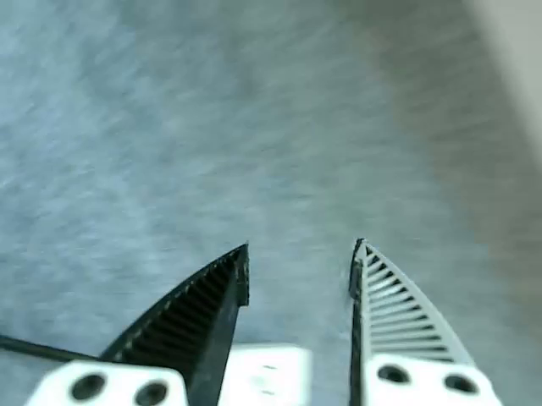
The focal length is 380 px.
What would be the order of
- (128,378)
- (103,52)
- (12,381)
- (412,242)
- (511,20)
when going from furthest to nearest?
(511,20)
(412,242)
(103,52)
(12,381)
(128,378)

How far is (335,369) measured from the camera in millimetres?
215

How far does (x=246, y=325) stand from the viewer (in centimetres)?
20.3

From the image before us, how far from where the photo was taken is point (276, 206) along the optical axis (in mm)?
218

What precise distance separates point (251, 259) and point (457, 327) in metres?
0.143

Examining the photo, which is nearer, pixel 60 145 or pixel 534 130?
pixel 60 145

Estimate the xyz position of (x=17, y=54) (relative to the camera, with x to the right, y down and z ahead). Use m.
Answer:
(-0.123, -0.072, 0.185)

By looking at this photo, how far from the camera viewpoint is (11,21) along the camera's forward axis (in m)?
0.186

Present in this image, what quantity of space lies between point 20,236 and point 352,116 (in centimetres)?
19.3

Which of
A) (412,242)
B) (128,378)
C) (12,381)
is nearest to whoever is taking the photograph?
(128,378)

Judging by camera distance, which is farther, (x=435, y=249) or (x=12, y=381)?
(x=435, y=249)

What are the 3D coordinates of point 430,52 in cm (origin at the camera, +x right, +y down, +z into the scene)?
(11.2, -10.6, 27.0)

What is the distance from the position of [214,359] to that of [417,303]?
5.3cm

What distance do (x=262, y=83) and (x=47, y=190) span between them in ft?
0.420

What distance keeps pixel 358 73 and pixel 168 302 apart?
0.203m

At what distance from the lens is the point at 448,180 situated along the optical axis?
260 mm

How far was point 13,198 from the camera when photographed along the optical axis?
6.97 inches

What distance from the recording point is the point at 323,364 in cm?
21.3

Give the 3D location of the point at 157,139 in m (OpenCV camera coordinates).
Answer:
(-0.060, -0.033, 0.202)

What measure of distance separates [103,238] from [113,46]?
0.100 m

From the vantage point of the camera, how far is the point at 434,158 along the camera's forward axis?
259 mm

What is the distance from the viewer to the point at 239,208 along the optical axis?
211 mm

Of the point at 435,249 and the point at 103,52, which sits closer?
the point at 103,52
